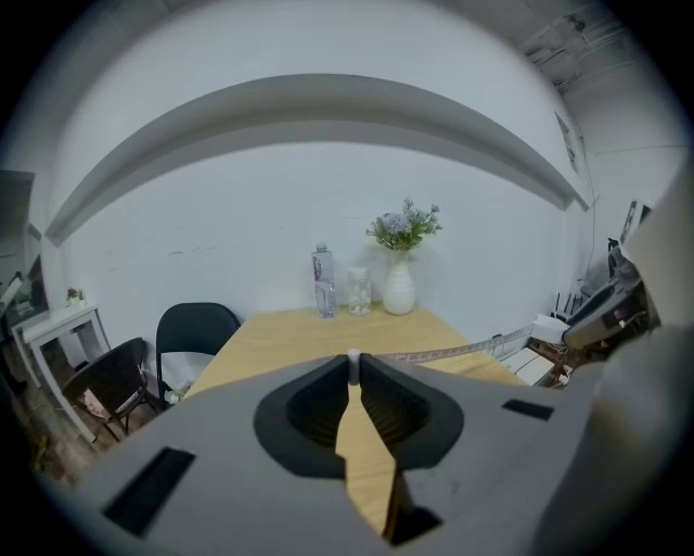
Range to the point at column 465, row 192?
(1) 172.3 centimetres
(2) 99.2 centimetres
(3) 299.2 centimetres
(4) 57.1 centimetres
4

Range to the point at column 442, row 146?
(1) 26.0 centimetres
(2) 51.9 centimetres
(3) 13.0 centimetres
2

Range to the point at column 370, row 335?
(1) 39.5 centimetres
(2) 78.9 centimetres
1

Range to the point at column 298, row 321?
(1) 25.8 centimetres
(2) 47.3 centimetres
2

